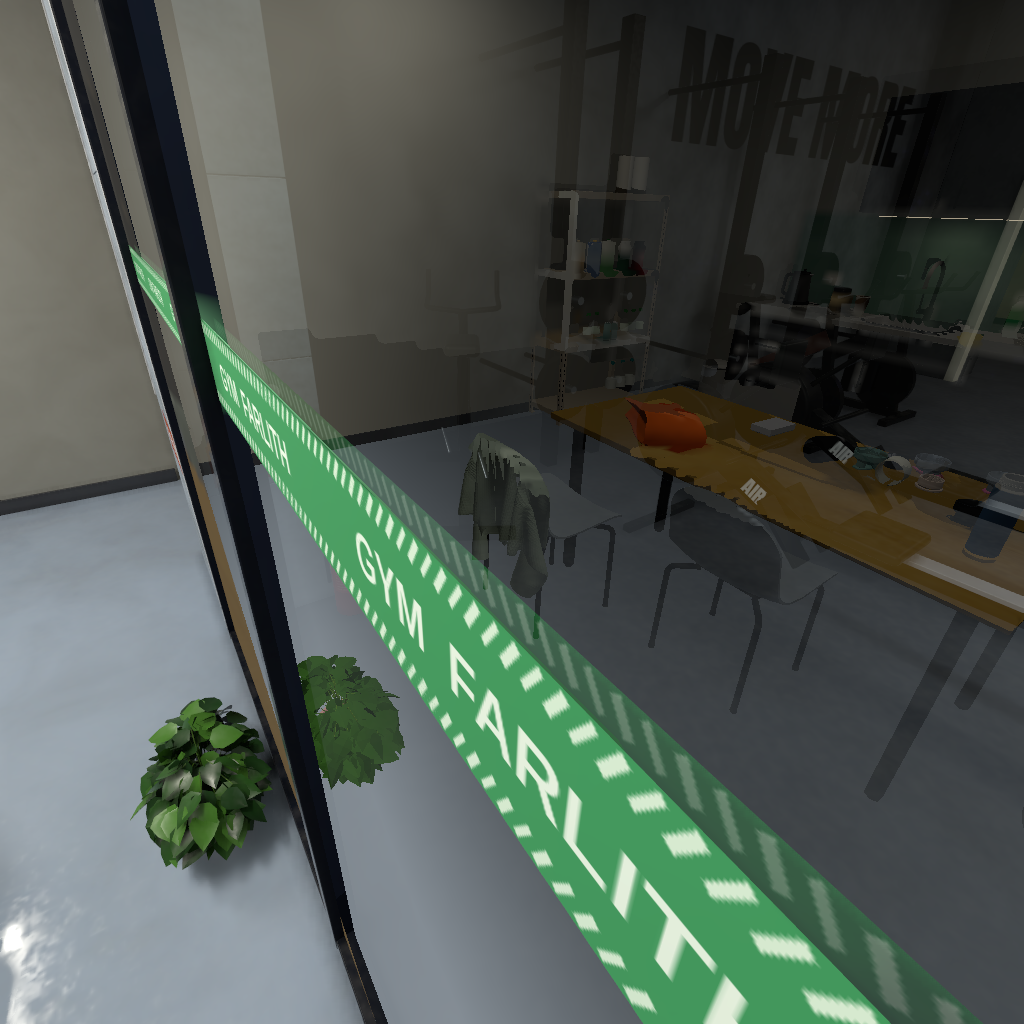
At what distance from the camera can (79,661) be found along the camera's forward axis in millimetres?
2034

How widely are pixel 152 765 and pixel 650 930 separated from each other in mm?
1829

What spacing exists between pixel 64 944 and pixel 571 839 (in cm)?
174.5

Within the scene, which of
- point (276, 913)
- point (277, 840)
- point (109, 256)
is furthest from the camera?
point (109, 256)

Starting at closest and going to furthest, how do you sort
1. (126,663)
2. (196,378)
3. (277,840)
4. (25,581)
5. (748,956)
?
(748,956) < (196,378) < (277,840) < (126,663) < (25,581)

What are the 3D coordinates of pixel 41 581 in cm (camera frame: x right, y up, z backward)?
(-206.7, -30.5, -244.7)

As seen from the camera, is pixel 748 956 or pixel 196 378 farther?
pixel 196 378

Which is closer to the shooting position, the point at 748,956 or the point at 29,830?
the point at 748,956

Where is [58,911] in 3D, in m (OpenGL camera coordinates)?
(-1.079, -0.950, -1.325)

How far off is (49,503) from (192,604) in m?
1.435

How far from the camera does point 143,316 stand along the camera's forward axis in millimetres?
1584

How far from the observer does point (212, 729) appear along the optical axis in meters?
1.488

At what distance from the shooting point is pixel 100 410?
299.7 cm

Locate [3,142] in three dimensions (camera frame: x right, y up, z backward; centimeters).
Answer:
(-219.8, 159.7, -240.8)

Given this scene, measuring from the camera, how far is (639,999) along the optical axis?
16.4cm

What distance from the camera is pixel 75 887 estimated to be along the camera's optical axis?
1.372 metres

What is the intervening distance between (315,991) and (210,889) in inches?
14.88

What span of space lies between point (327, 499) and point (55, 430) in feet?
11.419

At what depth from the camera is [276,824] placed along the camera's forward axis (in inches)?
59.96

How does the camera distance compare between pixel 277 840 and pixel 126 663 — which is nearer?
pixel 277 840

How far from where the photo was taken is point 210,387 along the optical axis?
0.652m

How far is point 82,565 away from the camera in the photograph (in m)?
2.560

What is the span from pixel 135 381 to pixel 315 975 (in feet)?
9.768
